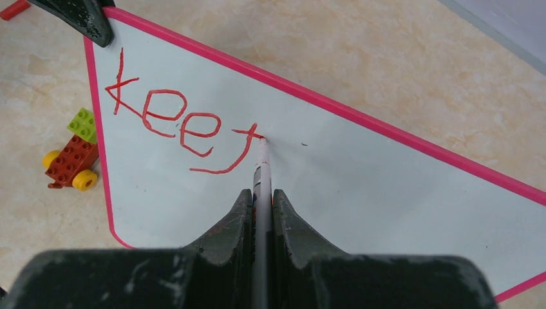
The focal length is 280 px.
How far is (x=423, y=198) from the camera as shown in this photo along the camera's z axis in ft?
0.584

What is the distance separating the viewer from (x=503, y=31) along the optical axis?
0.429 meters

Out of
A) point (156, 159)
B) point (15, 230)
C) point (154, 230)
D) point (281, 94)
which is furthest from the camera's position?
point (15, 230)

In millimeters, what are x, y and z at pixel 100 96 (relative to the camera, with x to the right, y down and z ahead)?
(-132, -46, 211)

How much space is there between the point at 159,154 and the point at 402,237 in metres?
0.200

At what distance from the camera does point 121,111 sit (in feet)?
0.703

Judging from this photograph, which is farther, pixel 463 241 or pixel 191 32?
pixel 191 32

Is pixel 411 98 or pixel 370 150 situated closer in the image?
pixel 370 150

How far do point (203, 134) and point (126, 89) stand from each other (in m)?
0.064

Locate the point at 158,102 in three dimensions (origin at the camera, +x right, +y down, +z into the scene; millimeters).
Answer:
(-82, -38, 198)

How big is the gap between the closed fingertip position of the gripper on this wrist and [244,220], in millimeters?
55

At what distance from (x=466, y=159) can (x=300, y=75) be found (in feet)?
0.937

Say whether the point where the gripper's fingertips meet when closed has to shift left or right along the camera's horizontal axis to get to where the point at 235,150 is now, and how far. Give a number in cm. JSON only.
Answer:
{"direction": "left", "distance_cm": 2.3}

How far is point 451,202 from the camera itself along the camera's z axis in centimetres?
17.4

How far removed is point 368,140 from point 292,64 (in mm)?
275

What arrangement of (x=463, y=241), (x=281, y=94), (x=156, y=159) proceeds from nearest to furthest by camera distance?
(x=281, y=94) → (x=463, y=241) → (x=156, y=159)

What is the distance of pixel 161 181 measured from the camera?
25.0 centimetres

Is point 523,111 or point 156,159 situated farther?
point 523,111

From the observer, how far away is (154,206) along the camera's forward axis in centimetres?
27.7

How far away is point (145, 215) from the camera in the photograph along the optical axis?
0.291m

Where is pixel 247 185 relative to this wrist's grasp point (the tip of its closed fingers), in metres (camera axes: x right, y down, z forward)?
(-0.016, 0.002, 0.071)

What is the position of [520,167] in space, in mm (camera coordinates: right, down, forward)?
(358, 16, 399)

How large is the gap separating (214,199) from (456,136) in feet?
1.187

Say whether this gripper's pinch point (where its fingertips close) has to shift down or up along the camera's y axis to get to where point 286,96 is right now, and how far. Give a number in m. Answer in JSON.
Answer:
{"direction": "up", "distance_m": 0.056}

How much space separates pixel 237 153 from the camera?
0.204m

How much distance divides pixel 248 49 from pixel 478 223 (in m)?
0.351

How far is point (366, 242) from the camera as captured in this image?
0.712 feet
